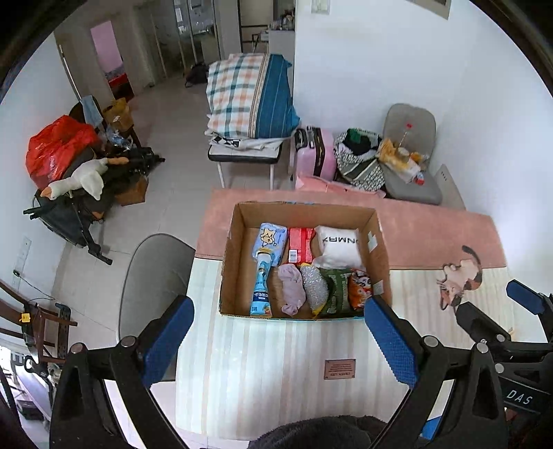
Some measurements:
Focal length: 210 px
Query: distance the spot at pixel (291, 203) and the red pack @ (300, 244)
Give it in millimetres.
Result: About 105mm.
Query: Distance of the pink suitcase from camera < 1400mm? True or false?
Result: True.
